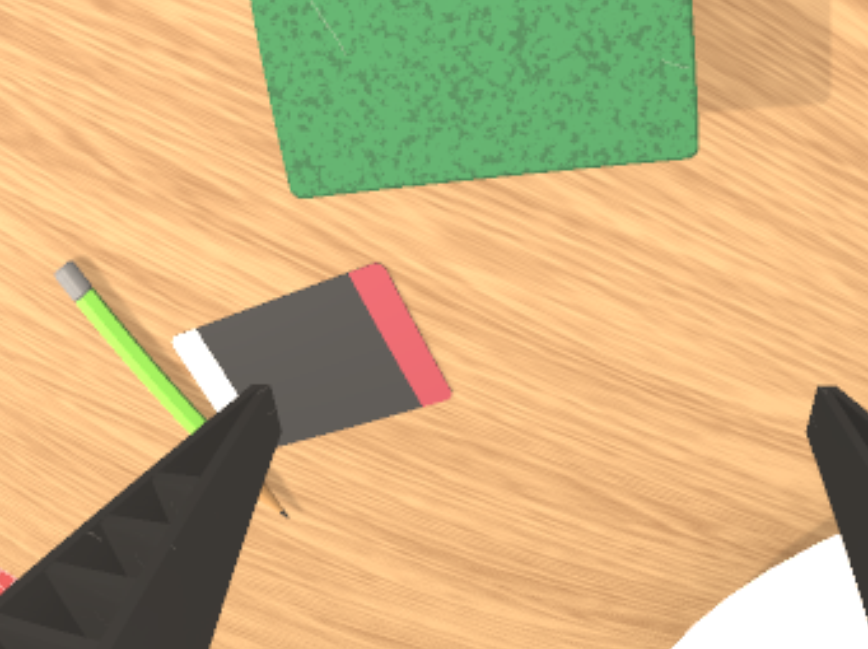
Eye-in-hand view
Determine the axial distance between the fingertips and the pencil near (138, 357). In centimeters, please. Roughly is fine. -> 11 cm
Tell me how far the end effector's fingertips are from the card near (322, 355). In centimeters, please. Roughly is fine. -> 15 cm
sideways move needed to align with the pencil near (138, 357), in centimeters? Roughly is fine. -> left 14 cm
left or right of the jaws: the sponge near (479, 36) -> left
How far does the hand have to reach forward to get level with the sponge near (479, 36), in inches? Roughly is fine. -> 3 in
